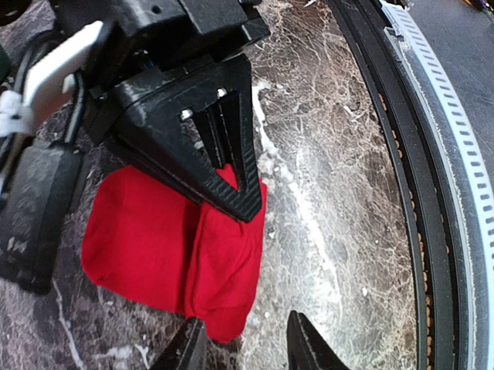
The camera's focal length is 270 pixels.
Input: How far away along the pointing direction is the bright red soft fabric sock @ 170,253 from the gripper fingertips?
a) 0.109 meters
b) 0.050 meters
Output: b) 0.050 meters
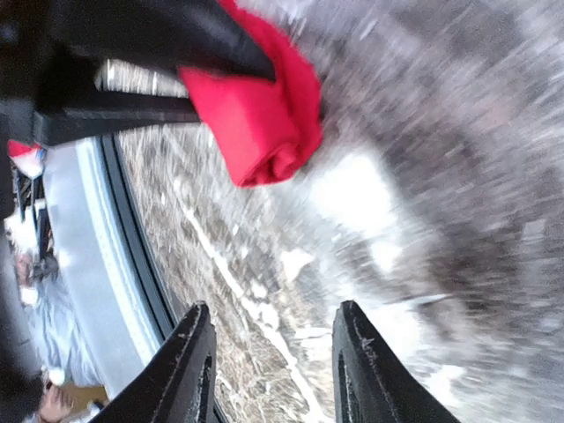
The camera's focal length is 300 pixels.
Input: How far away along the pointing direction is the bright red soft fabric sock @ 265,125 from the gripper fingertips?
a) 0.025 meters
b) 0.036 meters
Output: b) 0.036 meters
